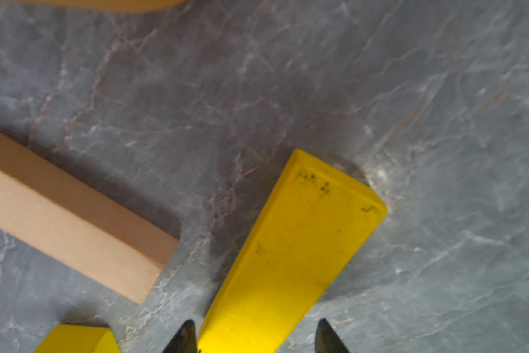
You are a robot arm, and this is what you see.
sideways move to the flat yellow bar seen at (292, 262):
right: 0.012 m
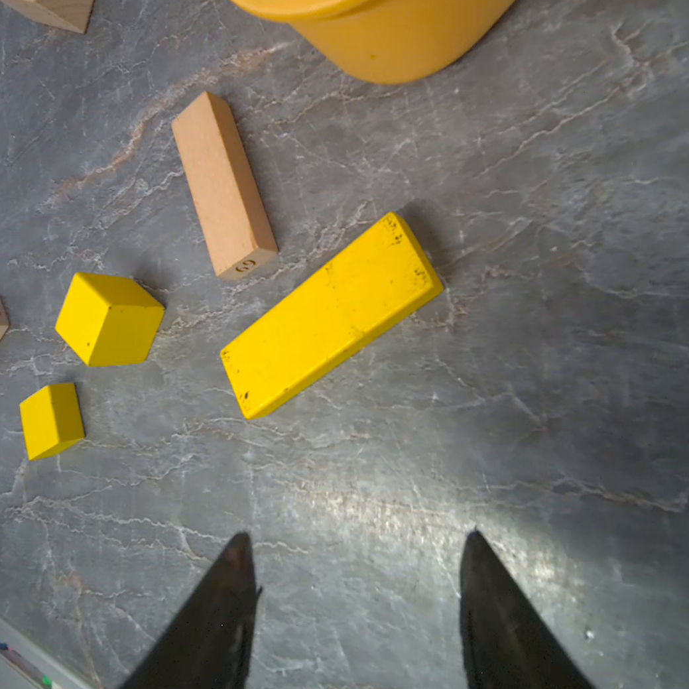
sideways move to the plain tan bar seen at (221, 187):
left: 0.057 m
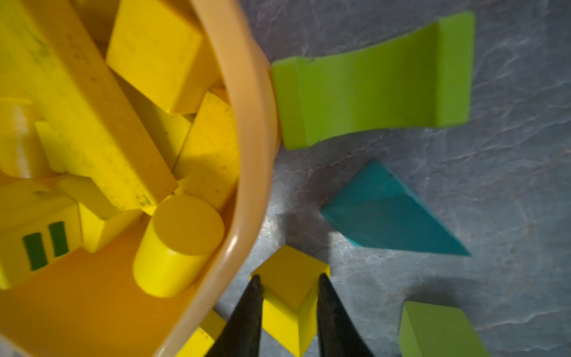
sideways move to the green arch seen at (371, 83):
right: 0.031 m
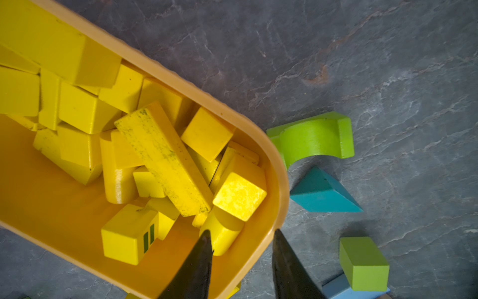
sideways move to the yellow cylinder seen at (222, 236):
left: 0.014 m
